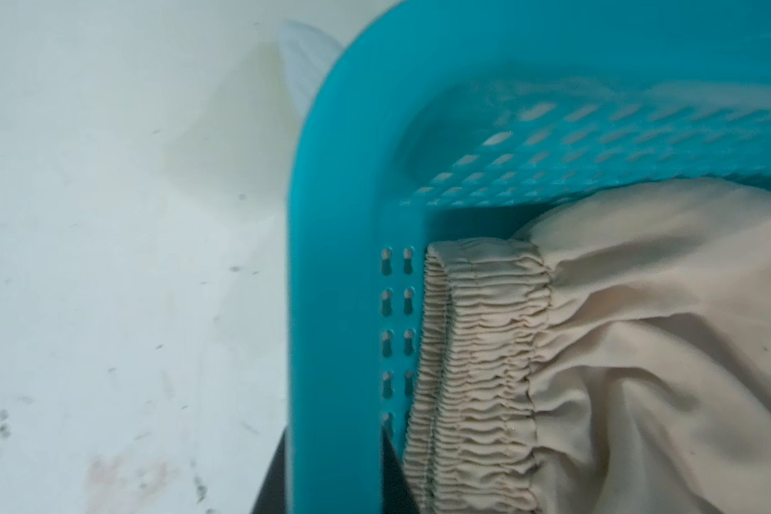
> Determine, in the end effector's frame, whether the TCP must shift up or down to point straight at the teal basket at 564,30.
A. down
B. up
B
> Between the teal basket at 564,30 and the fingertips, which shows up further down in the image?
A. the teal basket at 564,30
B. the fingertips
B
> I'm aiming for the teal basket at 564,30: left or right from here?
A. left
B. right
B
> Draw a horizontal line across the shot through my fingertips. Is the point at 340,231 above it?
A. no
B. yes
B
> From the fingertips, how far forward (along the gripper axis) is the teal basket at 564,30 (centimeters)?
1.5 centimetres
